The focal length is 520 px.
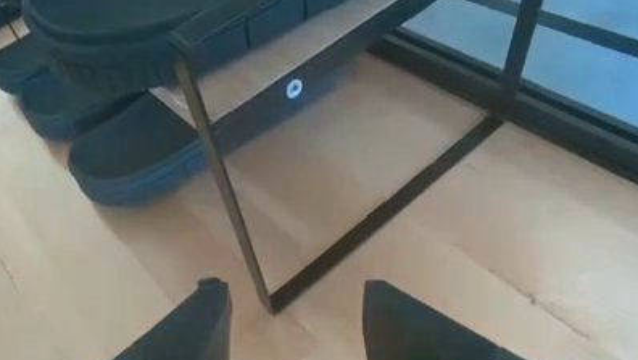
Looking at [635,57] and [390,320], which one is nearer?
[390,320]

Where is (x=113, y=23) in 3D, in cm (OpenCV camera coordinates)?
(-6.9, -5.3, 17.3)

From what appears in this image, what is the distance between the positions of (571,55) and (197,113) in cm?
186.4

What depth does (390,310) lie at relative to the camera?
89 mm

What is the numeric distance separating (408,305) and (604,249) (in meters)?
0.253

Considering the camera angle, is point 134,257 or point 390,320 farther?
point 134,257

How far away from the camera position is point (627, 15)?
1.863m

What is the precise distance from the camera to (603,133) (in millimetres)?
336

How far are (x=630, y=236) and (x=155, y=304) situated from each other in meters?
0.272

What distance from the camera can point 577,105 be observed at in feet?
1.137

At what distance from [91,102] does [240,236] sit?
241mm

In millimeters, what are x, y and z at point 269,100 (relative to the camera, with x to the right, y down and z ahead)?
(-18, -28, 192)

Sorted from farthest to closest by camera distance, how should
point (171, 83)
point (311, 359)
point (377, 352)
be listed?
1. point (311, 359)
2. point (171, 83)
3. point (377, 352)

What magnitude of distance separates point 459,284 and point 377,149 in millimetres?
116

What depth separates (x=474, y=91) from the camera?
38.3 cm

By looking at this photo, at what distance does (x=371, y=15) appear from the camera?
0.691 ft

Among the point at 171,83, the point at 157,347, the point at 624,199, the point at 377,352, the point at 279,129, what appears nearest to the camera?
the point at 157,347

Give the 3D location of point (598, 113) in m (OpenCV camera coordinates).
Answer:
(0.167, -0.039, 0.342)

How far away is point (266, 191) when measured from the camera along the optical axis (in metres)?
0.358

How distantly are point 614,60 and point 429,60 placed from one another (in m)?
1.604

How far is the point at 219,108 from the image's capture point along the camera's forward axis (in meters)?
0.181

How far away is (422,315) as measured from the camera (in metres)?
0.086

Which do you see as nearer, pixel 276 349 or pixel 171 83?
pixel 171 83
